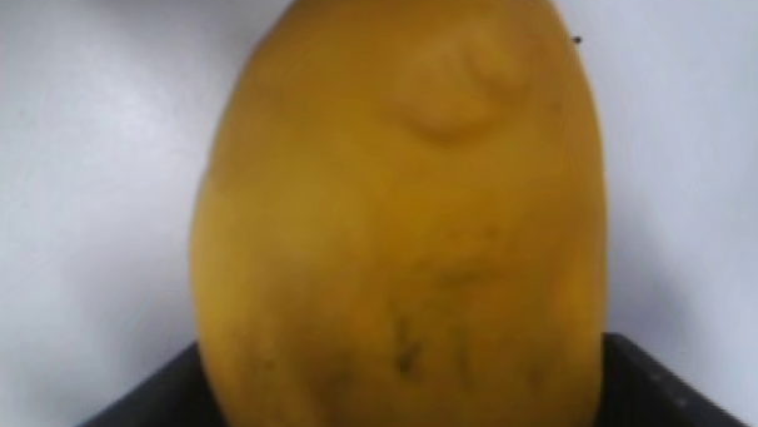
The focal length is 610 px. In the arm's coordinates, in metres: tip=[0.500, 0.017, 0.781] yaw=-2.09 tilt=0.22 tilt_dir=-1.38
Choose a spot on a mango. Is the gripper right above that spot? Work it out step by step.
Mango: at (402, 244)
Spot straight below the gripper: (415, 379)
Gap right in the picture: about -0.009 m
Gap up in the picture: about 0.038 m
Picture right, in the arm's axes = (cos(yaw), sin(yaw)) = (cos(-2.09), sin(-2.09)) = (-0.496, -0.868)
Picture up, in the arm's axes = (-sin(yaw), cos(yaw)) = (0.868, -0.496)
Move = gap right * picture right + gap up * picture up = -0.009 * (-0.496, -0.868) + 0.038 * (0.868, -0.496) = (0.037, -0.011) m
Goal = tip + move = (0.500, 0.017) + (0.037, -0.011) = (0.537, 0.006) m
Length of the move = sqrt(0.037^2 + (-0.011)^2) = 0.039 m
Lined up (within 0.02 m)? 0.039 >= 0.02, so no
